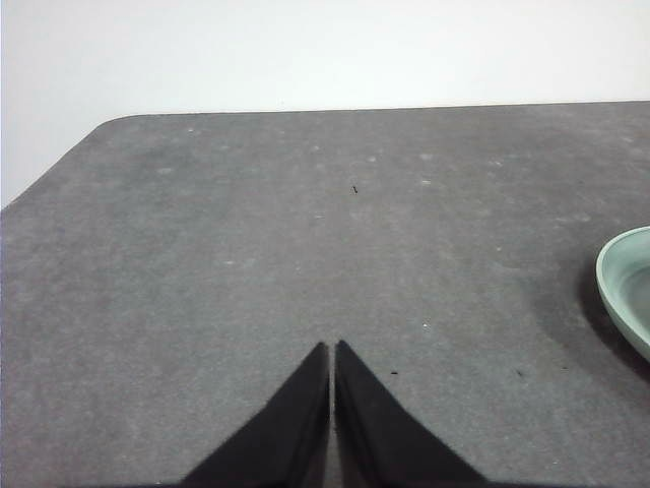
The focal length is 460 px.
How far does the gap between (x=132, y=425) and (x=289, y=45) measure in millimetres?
548

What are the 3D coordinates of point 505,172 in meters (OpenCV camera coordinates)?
(0.188, -0.079, 0.503)

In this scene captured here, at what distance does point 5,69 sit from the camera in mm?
632

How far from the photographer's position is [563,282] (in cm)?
33.9

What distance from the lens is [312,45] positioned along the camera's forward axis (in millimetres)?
644

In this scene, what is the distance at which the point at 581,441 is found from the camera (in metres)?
0.230

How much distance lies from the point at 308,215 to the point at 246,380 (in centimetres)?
19.7

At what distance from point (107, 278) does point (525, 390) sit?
296mm

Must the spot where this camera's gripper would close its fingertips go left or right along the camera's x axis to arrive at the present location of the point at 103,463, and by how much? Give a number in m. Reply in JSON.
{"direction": "left", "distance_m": 0.111}

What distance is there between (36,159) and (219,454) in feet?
2.569

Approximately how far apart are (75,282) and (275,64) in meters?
0.435

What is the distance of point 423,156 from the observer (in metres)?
0.544

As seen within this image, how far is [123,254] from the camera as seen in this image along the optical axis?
37.4cm

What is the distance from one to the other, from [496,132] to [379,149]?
168 millimetres

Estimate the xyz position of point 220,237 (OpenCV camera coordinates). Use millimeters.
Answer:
(-96, -6, 396)

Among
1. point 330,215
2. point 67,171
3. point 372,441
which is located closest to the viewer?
point 372,441

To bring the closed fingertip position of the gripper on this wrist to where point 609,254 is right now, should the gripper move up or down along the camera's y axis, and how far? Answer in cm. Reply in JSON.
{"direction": "up", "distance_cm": 2.3}

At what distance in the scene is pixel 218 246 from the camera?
1.258 feet

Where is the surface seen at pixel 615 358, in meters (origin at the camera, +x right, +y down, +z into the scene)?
(0.169, 0.068, 0.277)

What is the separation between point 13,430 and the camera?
0.238 m

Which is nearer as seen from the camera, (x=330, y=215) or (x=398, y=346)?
(x=398, y=346)

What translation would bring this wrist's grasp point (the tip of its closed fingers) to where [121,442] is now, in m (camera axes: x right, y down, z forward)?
(-0.107, 0.070, 0.109)

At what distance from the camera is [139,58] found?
639 mm

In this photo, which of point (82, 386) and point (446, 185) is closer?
point (82, 386)

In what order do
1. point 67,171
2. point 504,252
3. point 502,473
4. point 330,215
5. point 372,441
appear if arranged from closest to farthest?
point 372,441 < point 502,473 < point 504,252 < point 330,215 < point 67,171

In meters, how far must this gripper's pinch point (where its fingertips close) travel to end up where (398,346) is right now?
0.172

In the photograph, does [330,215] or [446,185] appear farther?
[446,185]
